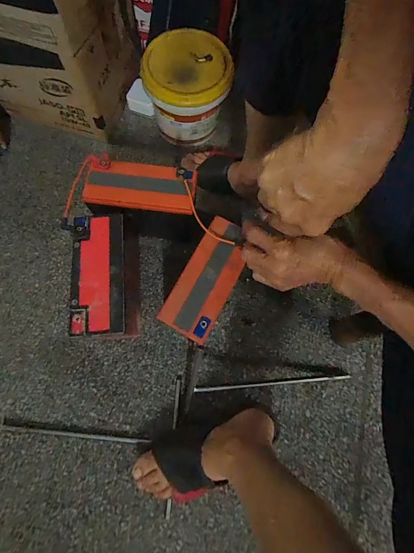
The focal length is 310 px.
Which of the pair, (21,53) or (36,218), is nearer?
(21,53)

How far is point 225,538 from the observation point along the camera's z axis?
0.578 meters

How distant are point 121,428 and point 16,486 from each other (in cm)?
18.9

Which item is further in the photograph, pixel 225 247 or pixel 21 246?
pixel 21 246

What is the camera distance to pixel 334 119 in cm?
20.0

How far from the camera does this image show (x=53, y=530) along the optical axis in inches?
21.65

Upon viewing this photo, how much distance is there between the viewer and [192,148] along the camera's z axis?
0.681 meters

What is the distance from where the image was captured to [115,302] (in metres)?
0.445

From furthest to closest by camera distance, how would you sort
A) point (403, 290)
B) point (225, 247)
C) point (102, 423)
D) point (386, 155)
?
1. point (102, 423)
2. point (225, 247)
3. point (403, 290)
4. point (386, 155)

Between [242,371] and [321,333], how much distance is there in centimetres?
17.2

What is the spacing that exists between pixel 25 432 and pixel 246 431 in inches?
15.16

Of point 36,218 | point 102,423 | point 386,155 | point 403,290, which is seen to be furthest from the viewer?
point 36,218

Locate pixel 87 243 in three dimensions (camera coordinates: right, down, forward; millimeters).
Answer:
(-185, -54, 462)

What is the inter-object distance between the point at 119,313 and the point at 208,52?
0.510m

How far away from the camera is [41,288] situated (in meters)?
0.612

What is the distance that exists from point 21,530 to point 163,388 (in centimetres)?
30.3

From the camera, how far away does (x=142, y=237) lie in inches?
24.92

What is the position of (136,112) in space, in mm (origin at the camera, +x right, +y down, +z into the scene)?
(-171, -398, 683)

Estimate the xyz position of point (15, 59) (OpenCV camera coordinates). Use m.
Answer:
(-0.349, -0.394, 0.485)

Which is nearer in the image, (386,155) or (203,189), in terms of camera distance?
(386,155)

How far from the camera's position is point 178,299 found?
0.458 m

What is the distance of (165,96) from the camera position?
0.516 metres

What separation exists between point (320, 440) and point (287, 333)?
0.177m
